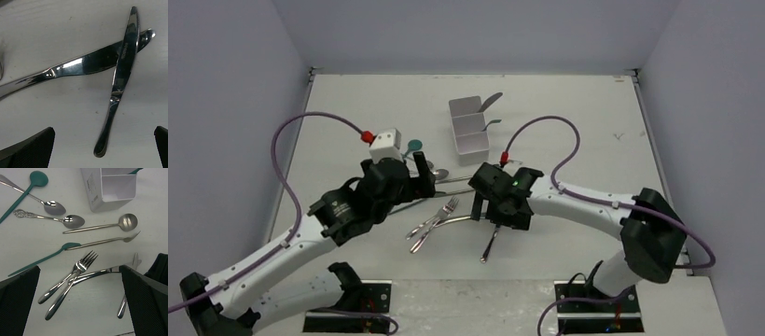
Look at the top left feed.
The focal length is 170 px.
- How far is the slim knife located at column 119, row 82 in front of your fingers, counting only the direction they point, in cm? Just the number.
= 5.6
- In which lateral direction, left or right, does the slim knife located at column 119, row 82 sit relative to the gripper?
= right
